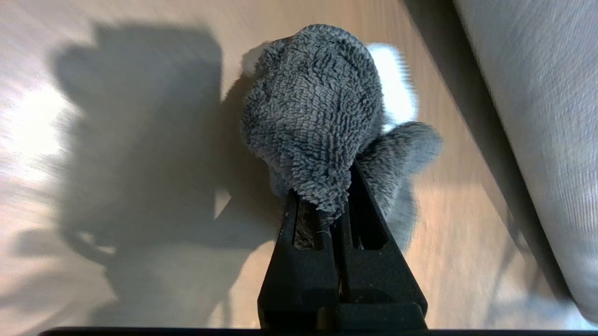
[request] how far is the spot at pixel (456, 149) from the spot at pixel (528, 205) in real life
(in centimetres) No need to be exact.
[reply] 16 centimetres
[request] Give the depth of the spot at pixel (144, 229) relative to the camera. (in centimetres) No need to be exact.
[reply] 15 centimetres
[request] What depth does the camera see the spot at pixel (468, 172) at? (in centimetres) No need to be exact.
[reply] 27 centimetres
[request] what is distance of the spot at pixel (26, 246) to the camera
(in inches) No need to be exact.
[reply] 5 inches
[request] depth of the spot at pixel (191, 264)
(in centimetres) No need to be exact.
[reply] 16 centimetres
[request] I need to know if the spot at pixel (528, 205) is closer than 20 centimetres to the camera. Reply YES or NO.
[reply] NO
